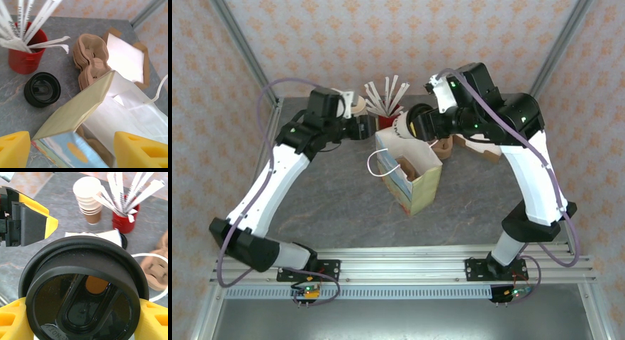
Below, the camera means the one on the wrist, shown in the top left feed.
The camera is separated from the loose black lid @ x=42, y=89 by 379 millimeters.
